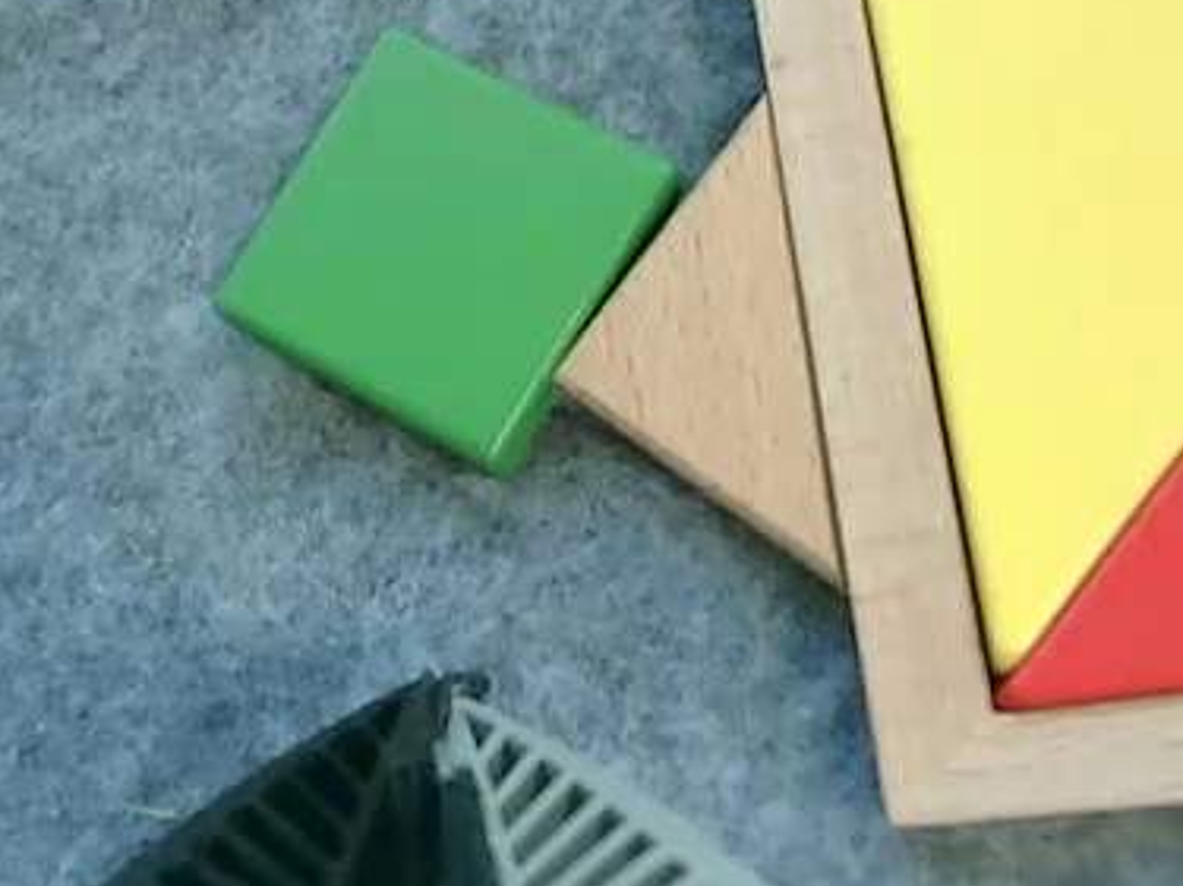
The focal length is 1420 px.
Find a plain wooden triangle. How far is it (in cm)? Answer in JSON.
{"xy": [714, 351], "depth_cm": 13.8}
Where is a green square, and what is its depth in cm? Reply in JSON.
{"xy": [446, 238], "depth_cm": 14.5}
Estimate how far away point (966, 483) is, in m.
0.128
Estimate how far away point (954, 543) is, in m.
0.128
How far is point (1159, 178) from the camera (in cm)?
12.7
